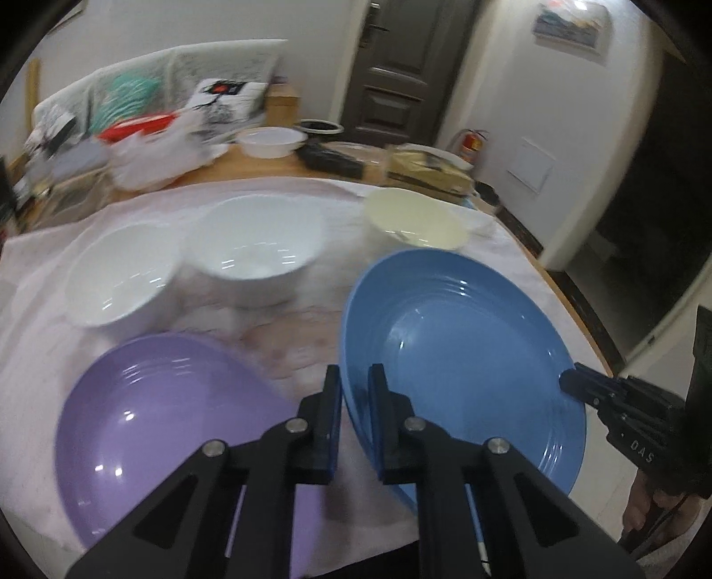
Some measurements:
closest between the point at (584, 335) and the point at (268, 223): point at (268, 223)
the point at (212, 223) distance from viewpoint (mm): 218
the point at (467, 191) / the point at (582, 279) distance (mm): 1659
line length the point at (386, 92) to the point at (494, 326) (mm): 2091
